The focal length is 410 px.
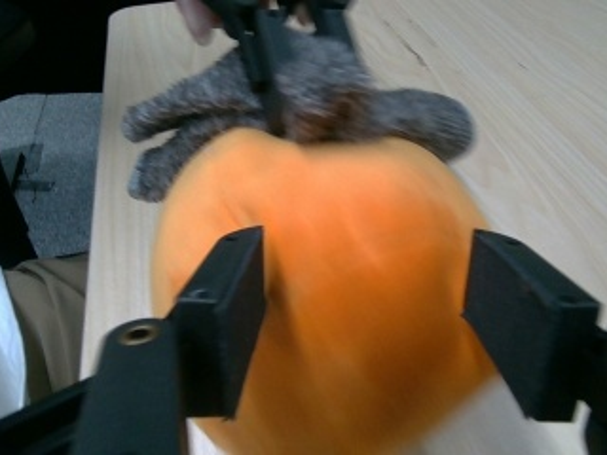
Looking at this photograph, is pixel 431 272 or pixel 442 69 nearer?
pixel 431 272

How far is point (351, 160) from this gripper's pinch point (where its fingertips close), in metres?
0.031

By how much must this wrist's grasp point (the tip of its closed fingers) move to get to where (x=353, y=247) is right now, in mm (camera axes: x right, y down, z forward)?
(-1, -1, 4)

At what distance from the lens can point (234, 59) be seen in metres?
0.153

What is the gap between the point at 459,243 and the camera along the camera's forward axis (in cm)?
10.5

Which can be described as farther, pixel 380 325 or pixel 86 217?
pixel 86 217

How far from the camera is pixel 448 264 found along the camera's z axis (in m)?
0.097

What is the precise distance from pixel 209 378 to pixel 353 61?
10.5 centimetres

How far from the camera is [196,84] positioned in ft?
0.515

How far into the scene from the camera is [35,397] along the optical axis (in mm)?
267

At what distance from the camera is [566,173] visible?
0.258 m

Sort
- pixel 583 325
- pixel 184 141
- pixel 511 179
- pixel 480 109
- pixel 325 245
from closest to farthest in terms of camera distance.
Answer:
pixel 583 325, pixel 325 245, pixel 184 141, pixel 511 179, pixel 480 109

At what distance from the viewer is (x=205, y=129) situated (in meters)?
0.160

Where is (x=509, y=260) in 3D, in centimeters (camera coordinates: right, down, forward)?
(4.0, 0.6, 7.8)

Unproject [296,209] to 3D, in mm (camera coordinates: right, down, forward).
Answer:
(-2, -5, 122)

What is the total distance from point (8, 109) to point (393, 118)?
173.8 cm

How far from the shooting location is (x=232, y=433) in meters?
0.100

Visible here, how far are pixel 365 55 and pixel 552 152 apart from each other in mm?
178

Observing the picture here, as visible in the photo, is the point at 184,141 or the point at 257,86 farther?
the point at 184,141

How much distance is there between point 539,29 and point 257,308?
0.435m

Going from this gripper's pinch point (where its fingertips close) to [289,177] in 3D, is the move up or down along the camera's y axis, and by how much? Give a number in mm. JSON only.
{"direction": "up", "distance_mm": 22}

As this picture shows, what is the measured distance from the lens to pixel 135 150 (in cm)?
29.1

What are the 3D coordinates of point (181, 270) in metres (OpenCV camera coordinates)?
(-0.033, 0.012, 0.115)

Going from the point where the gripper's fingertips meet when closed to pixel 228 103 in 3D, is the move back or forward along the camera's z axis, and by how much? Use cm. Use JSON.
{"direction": "forward", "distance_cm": 4.0}

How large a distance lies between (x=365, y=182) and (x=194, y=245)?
0.170 ft

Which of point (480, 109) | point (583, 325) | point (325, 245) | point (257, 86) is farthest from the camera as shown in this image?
point (480, 109)

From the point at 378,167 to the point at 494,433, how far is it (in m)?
0.123
